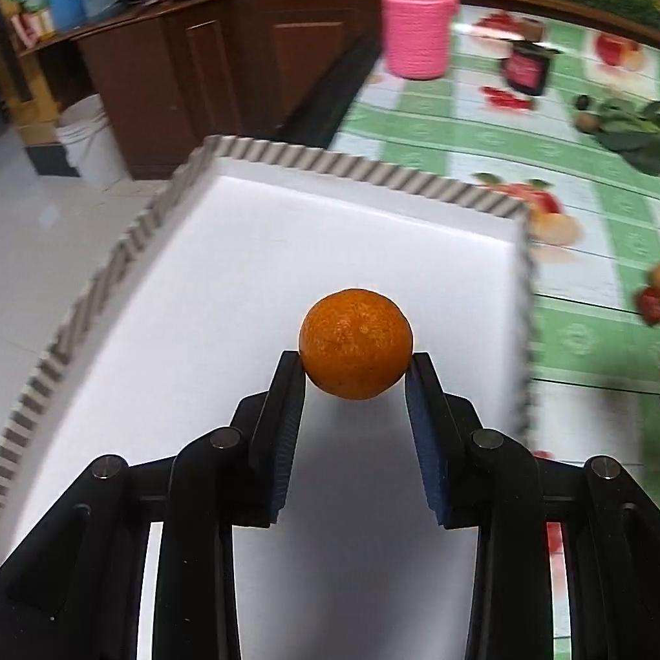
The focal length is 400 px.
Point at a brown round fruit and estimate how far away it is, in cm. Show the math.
Position in the image: (356, 339)
Opposite edges: (301, 327), (408, 360)
Size in the image = √((408 - 301)² + (360 - 327)²) = 112 px
Real size ≈ 3.2 cm
Depth = focal length × real size / size in the image = 400 × 3.2 / 112 = 11.4 cm
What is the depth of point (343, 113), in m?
0.363
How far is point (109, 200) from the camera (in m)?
1.487
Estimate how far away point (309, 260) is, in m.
0.240
